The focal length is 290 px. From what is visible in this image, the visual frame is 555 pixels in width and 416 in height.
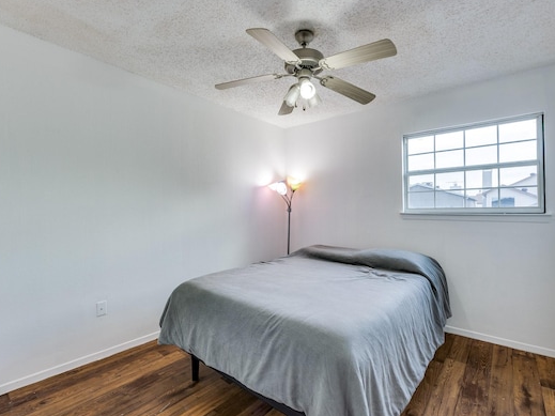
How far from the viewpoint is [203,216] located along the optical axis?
3224mm

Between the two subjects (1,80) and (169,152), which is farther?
(169,152)

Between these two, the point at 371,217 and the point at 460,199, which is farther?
the point at 371,217

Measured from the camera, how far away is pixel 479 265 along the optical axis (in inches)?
101

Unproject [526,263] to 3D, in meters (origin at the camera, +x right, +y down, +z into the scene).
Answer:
(2.14, 0.48, 2.34)

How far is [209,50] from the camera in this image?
7.40ft

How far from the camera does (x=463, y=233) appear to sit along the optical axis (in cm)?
266

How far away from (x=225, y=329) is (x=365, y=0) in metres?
2.08

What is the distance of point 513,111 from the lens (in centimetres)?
243

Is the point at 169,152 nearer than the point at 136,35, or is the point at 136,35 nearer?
the point at 136,35

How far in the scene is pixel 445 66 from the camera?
236 centimetres

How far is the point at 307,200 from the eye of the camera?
13.0ft

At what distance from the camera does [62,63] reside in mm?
2312

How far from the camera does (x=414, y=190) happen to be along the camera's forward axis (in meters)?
3.09

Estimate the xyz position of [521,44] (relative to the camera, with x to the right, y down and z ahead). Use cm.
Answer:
(177, -118, 201)

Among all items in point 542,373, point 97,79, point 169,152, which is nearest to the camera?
point 542,373

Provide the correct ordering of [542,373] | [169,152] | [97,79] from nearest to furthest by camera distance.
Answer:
[542,373] → [97,79] → [169,152]

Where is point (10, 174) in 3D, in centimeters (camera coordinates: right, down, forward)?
(-182, -22, 207)

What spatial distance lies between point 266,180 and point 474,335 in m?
2.89

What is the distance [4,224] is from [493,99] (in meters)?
4.00

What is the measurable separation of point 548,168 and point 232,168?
120 inches

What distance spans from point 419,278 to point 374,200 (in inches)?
49.3

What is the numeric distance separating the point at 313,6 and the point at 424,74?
1.33 meters
